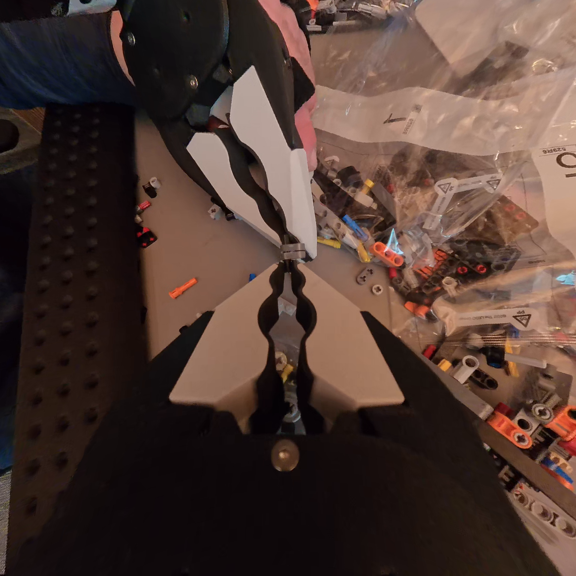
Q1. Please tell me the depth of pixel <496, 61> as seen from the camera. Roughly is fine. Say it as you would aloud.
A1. Eight inches

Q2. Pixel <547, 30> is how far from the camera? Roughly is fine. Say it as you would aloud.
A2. Eight inches

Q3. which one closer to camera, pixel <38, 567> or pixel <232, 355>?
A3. Pixel <38, 567>

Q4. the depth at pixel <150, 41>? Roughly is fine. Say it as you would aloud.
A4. Five inches

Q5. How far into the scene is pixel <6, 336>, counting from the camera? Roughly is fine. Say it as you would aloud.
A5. Ten inches

